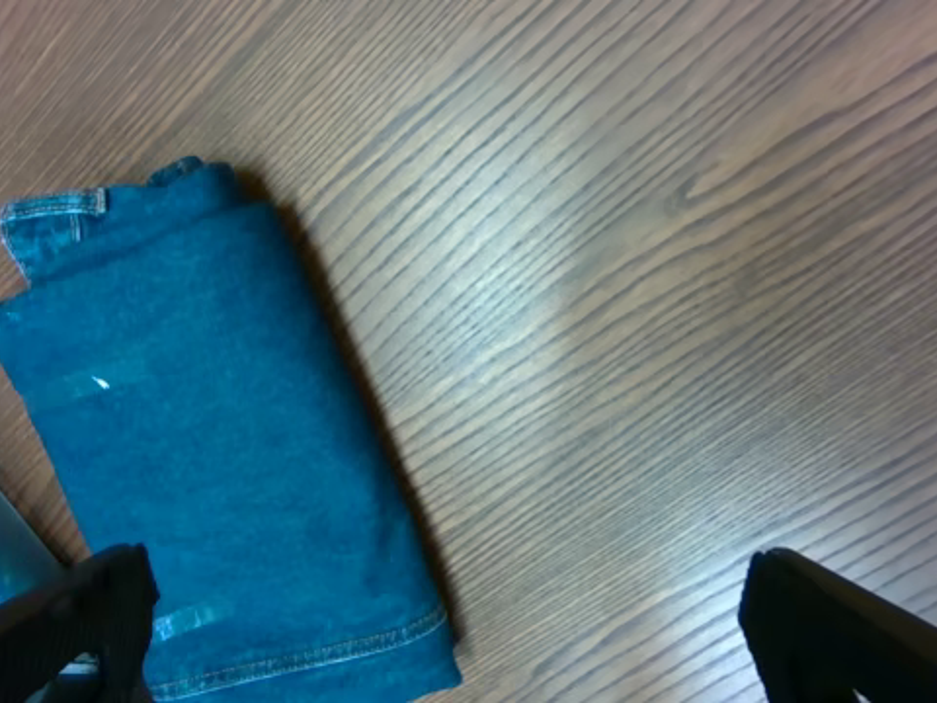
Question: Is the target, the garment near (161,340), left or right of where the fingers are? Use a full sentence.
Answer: To reach the garment near (161,340), the hand has to go left.

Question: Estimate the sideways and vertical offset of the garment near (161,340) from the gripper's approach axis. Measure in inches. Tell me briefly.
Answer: Shift 5.6 inches left and 2.1 inches down.

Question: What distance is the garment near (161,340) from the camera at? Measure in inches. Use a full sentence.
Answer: As far as I can tell, the garment near (161,340) is 12.2 inches from the camera.

